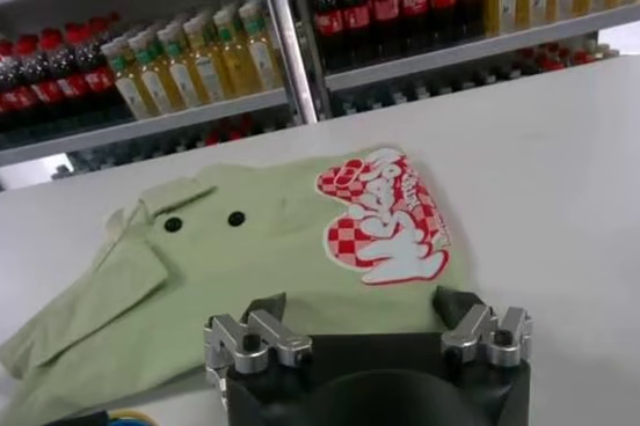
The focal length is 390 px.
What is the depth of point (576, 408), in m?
0.17
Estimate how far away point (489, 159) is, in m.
0.36
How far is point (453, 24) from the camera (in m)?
0.97
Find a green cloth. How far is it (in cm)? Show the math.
Position in the image: (340, 240)
Edge pixels: (35, 316), (441, 220)
Size in the image = sqrt((441 - 35)**2 + (316 - 220)**2) = 417 px
Physical size ~ 28.3 cm
Distance = focal length * physical size / size in the image = 390 * 28.3 / 417 = 26.5 cm
